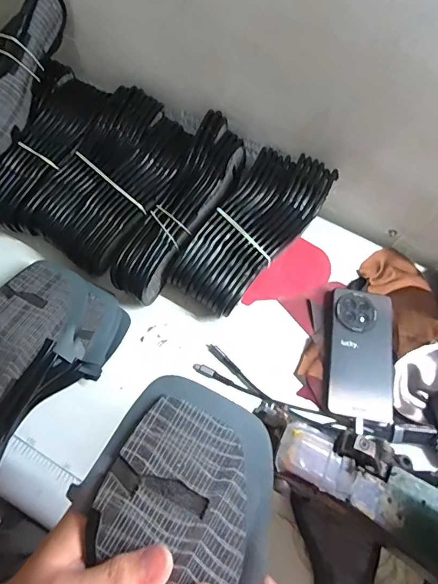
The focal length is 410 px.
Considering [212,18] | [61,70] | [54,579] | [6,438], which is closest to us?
[54,579]

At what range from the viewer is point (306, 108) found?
1.687 feet

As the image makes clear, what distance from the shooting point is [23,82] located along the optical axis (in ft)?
1.632

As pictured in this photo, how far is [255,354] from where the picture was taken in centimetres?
53.6

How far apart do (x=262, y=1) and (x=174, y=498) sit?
0.490 metres

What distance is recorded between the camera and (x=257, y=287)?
0.569 metres

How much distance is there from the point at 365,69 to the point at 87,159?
352 millimetres

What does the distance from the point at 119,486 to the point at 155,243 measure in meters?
0.318

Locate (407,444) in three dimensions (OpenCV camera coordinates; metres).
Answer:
(0.225, 0.181, 0.519)

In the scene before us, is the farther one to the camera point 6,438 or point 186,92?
point 186,92

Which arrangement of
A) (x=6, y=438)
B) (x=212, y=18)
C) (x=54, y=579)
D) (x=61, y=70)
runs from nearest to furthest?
(x=54, y=579)
(x=6, y=438)
(x=212, y=18)
(x=61, y=70)

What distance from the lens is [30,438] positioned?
46.7cm

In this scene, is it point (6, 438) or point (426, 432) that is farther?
point (426, 432)

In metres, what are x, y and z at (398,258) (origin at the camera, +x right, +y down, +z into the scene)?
(0.260, -0.050, 0.617)

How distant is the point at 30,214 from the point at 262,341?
0.342 metres

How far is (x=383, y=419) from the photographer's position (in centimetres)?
50.9

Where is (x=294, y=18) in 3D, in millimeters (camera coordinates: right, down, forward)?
(80, -295, 438)

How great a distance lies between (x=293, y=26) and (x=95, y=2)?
0.280 meters

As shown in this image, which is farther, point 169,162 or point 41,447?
point 169,162

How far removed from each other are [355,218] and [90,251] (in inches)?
15.85

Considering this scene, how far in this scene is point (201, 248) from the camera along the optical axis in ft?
1.692

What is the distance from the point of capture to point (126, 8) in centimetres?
52.0

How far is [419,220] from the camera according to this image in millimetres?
591
